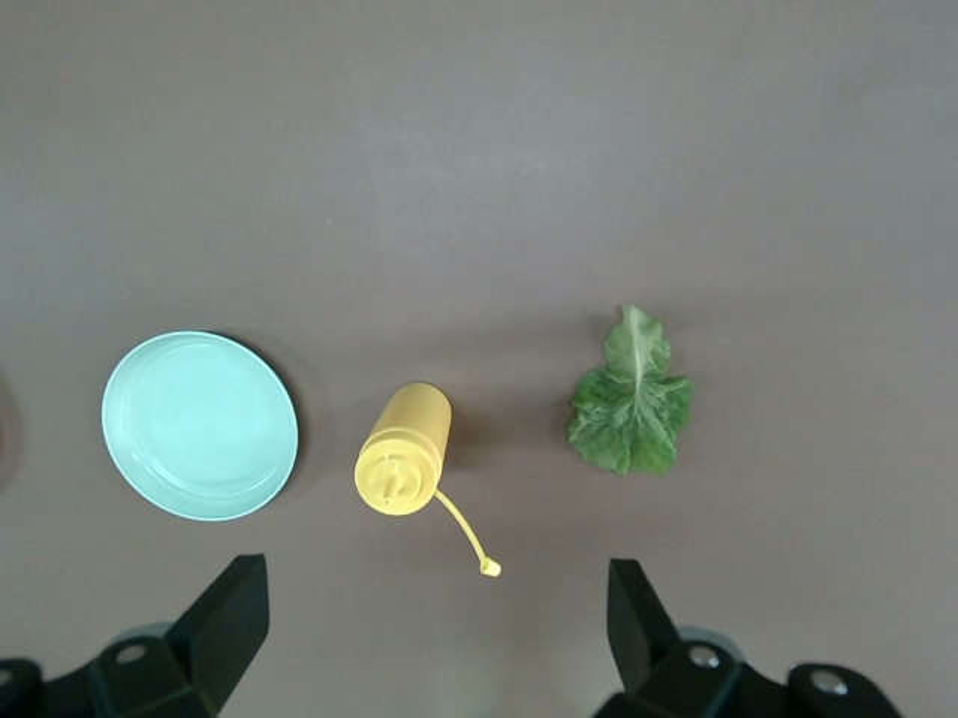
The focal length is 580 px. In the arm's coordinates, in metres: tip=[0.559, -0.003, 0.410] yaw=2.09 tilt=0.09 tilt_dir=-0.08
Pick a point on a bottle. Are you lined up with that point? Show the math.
Bottle: at (400, 459)
Going straight down, the gripper lands at: (487, 343)
Error right in the picture ≈ -0.058 m
Error up in the picture ≈ -0.058 m
Picture right, in the arm's axes = (cos(yaw), sin(yaw)) = (cos(2.09), sin(2.09)) = (-0.496, 0.868)
Picture up, in the arm's axes = (-sin(yaw), cos(yaw)) = (-0.868, -0.496)
Move = error right × picture right + error up × picture up = -0.058 × (-0.496, 0.868) + (-0.058) × (-0.868, -0.496) = (0.079, -0.022) m
New position = tip + move = (0.559, -0.003) + (0.079, -0.022) = (0.638, -0.025) m
Distance to move = √(0.079² + (-0.022)²) = 0.082 m
Lined up (within 0.02 m)? 0.082 ≥ 0.02, so no
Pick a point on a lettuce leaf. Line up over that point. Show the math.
Lettuce leaf: at (630, 407)
Going straight down, the gripper lands at: (487, 343)
Error right in the picture ≈ 0.139 m
Error up in the picture ≈ -0.062 m
Picture right, in the arm's axes = (cos(yaw), sin(yaw)) = (cos(2.09), sin(2.09)) = (-0.496, 0.868)
Picture up, in the arm's axes = (-sin(yaw), cos(yaw)) = (-0.868, -0.496)
Move = error right × picture right + error up × picture up = 0.139 × (-0.496, 0.868) + (-0.062) × (-0.868, -0.496) = (-0.015, 0.151) m
New position = tip + move = (0.559, -0.003) + (-0.015, 0.151) = (0.544, 0.148) m
Distance to move = √((-0.015)² + 0.151²) = 0.152 m
Lined up before the move (within 0.02 m)? 0.152 ≥ 0.02, so no
